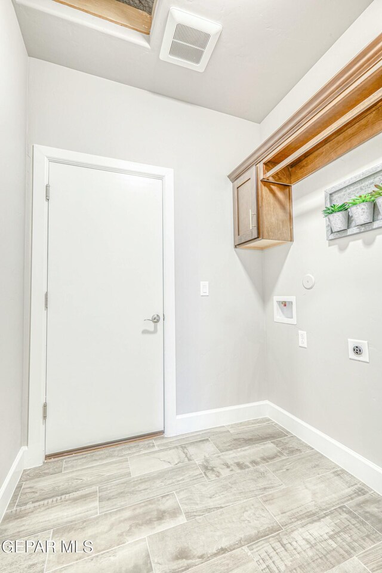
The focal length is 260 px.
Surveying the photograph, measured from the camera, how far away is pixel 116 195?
204cm

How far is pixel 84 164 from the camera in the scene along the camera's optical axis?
6.44ft

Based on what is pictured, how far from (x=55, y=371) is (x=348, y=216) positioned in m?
2.20

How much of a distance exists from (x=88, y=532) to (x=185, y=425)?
1002 mm

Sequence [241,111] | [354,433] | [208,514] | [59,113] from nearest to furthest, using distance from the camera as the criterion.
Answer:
[208,514] < [354,433] < [59,113] < [241,111]

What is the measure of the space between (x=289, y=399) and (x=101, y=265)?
1.86m

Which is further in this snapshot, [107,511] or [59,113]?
[59,113]

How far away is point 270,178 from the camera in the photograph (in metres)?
2.06

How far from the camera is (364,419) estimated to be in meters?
1.57

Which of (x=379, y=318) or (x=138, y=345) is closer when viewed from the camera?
(x=379, y=318)

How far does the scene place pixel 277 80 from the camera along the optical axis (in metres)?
2.09

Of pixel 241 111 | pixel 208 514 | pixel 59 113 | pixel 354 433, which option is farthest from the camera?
pixel 241 111

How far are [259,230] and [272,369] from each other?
125 centimetres

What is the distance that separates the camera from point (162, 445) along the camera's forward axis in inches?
77.0

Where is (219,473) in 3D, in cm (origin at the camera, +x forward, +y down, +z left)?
(163, 116, -18)

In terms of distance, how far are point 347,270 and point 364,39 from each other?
140 cm

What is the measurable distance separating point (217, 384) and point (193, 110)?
244cm

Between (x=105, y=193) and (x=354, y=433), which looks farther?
(x=105, y=193)

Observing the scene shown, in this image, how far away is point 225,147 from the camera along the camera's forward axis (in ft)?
7.99

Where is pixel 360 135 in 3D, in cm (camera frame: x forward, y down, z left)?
(157, -90, -101)

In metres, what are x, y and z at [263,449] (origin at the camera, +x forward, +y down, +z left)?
(1.89, 1.17, -0.52)

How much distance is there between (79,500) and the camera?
144cm

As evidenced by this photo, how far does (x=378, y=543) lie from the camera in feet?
3.78
